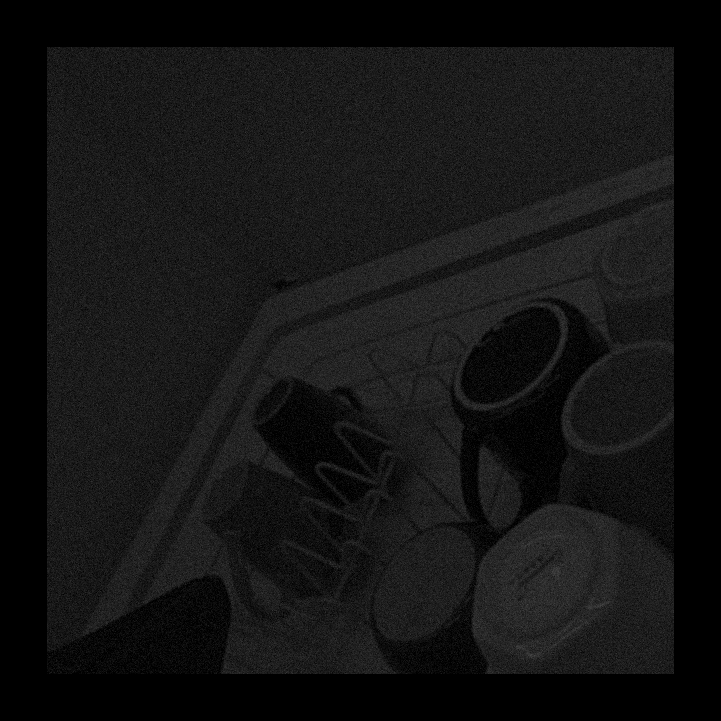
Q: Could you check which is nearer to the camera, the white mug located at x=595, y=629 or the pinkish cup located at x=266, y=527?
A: The white mug
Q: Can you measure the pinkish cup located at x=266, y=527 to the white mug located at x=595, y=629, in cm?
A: 30.8 centimeters
